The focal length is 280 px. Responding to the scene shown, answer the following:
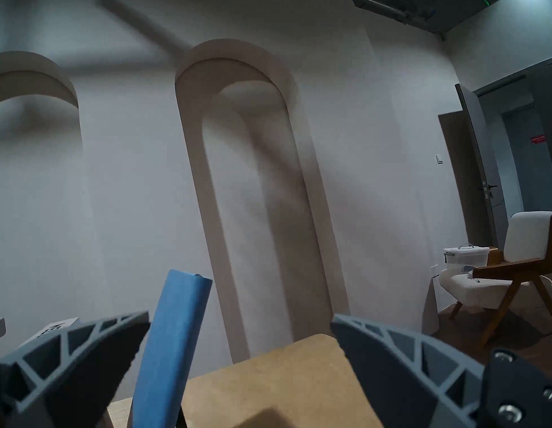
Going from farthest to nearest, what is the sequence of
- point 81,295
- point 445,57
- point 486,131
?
point 445,57 > point 486,131 > point 81,295

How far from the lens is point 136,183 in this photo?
1234 mm

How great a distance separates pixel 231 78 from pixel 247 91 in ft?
0.446

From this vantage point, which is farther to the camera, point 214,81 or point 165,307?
point 214,81

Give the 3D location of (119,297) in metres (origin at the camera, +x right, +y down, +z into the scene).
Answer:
(-0.699, 0.371, 1.115)

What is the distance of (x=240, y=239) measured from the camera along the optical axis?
1.629 metres

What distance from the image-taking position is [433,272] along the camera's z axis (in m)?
2.379

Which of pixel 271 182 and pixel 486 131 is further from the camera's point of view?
pixel 486 131

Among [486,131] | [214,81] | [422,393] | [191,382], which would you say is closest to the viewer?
[422,393]

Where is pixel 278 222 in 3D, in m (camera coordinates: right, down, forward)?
(0.021, 0.051, 1.764)

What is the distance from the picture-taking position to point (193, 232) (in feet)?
4.325

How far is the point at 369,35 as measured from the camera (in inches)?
102.75

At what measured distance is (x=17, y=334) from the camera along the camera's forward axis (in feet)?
3.271

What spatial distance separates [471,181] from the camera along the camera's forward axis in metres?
2.910

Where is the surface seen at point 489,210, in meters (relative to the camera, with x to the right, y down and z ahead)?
(2.105, -0.058, 2.611)

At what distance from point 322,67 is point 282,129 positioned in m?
0.516

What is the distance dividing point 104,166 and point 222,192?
2.183 feet

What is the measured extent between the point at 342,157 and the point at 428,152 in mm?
1340

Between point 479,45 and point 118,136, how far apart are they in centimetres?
393.2

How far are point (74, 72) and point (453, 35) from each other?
13.506 feet

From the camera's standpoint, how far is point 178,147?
1356 millimetres

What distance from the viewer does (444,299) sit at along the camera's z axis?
91.82 inches
